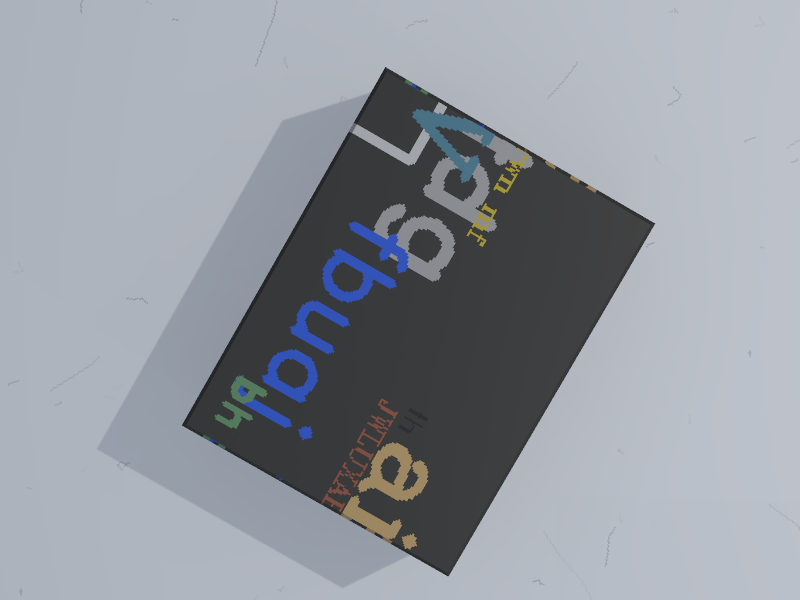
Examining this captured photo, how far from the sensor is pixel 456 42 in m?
0.24

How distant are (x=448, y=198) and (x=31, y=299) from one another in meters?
0.10

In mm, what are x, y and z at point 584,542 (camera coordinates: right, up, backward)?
(42, -56, -248)

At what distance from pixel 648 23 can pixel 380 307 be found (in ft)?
0.30

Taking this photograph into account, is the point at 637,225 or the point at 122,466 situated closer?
the point at 637,225

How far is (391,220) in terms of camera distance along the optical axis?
0.707ft

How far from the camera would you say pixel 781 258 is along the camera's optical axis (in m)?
0.24

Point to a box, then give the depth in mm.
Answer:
(417, 322), 217 mm

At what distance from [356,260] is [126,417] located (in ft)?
0.23

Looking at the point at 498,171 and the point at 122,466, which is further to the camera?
the point at 122,466

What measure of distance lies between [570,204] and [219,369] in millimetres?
77

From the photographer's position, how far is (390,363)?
0.22 metres

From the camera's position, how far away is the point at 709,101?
243 mm

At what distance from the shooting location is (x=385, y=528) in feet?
0.72

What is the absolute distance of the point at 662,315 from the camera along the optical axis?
246 mm

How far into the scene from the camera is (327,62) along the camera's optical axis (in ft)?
0.80

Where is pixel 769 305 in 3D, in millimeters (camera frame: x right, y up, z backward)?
(84, -1, -245)
